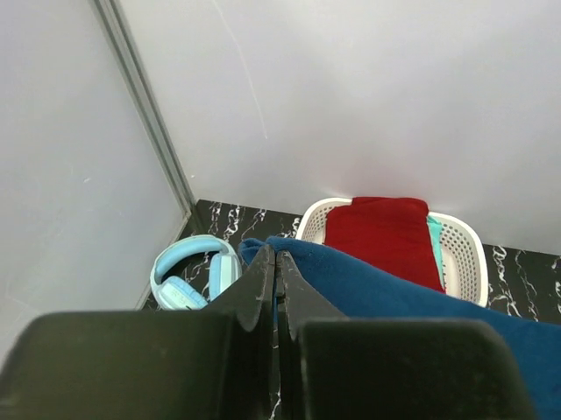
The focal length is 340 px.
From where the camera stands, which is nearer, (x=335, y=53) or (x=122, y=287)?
(x=335, y=53)

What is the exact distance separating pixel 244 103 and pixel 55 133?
0.303 metres

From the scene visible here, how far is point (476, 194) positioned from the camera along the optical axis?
0.659m

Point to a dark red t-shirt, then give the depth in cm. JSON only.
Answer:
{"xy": [381, 232], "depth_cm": 71.9}

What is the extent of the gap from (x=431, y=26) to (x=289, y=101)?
24.3 centimetres

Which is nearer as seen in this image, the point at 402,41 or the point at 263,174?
the point at 402,41

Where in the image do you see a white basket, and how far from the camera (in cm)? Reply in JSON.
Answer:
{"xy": [461, 255], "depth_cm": 69.9}

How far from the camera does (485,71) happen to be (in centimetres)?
47.9

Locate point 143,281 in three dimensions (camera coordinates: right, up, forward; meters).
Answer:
(-0.312, -0.154, 0.768)

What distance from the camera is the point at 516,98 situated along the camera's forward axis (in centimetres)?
49.8

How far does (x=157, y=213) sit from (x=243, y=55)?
16.06 inches

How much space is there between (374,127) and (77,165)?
0.496 meters

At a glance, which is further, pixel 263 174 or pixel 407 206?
pixel 263 174

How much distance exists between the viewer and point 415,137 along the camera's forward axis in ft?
1.945

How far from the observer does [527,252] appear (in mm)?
739

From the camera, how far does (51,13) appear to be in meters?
0.455

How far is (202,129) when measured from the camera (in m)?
0.698

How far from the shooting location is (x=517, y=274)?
0.710 m

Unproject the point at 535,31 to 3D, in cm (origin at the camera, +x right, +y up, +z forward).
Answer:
(32.1, 23.0, 43.0)
